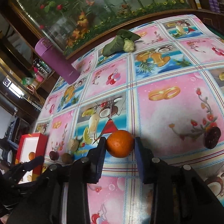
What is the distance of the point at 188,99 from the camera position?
0.13 m

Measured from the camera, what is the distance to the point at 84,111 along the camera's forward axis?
243 mm

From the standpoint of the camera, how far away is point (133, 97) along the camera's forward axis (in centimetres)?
18.4

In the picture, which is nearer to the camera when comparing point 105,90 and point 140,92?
point 140,92

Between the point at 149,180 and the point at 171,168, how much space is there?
2.0 cm

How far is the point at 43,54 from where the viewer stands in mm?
279

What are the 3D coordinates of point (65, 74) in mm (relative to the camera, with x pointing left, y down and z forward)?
(186, -145, 370)

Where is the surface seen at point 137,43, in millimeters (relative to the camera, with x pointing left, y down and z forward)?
(-85, -241, 309)

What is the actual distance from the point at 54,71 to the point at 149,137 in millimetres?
1566

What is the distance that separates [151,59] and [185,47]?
105mm

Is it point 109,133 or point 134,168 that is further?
point 109,133

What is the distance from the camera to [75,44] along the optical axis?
1092mm

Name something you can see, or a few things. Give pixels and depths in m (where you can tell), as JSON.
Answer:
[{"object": "orange", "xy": [120, 145], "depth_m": 0.105}, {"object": "date", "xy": [212, 138]}, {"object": "counter", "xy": [172, 110], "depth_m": 0.133}]

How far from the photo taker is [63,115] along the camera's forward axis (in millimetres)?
293

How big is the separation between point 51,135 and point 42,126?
126 mm

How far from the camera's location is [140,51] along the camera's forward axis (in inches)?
10.59

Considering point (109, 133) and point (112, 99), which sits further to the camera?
point (112, 99)

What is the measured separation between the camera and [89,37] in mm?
1014
